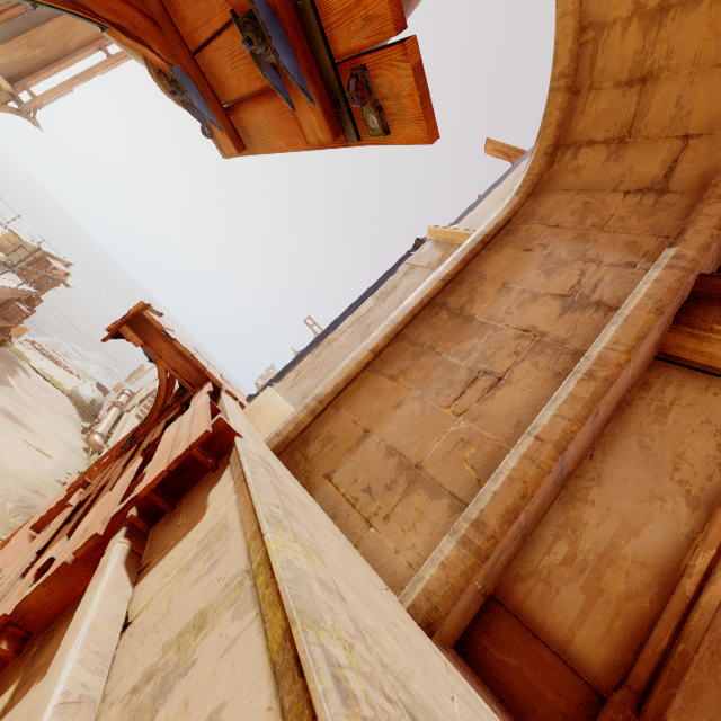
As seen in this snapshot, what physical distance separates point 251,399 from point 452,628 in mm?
4221

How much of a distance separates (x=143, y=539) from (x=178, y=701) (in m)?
1.68

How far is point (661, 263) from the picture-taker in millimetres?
3879

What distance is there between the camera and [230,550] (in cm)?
163

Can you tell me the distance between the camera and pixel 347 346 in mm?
5621

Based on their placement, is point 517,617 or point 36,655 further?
point 517,617

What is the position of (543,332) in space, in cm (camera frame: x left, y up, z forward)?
(-206, 31, 405)

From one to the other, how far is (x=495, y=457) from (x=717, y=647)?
1.78m

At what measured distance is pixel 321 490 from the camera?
3859 mm

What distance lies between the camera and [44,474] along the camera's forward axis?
35.8 feet

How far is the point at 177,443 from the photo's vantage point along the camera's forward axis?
290 centimetres

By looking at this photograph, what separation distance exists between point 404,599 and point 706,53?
683 centimetres

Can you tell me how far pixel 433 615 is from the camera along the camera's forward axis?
8.69 ft

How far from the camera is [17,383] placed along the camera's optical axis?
52.0 feet

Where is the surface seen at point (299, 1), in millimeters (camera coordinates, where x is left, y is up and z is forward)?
(203, 1186, 1191)

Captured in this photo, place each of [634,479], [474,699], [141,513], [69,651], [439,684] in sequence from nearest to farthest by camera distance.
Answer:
[69,651] → [439,684] → [474,699] → [141,513] → [634,479]

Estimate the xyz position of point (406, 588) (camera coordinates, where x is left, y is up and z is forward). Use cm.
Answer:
(-36, -180, 285)

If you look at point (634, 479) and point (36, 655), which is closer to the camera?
point (36, 655)

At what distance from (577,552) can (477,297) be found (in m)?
3.05

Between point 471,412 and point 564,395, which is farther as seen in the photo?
point 471,412

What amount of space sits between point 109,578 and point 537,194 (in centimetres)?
675

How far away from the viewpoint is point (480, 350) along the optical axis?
4234mm

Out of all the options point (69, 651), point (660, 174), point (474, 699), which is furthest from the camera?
point (660, 174)
